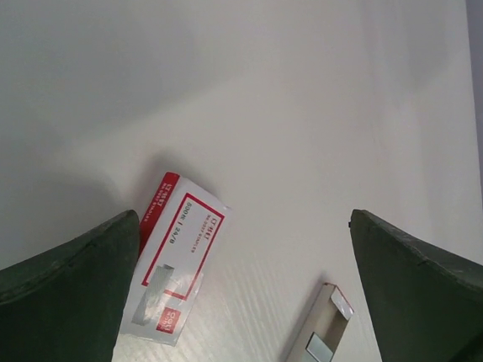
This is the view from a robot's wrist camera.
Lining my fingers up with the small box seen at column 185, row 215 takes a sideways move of 1 inch left.
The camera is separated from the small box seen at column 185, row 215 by 6 inches.
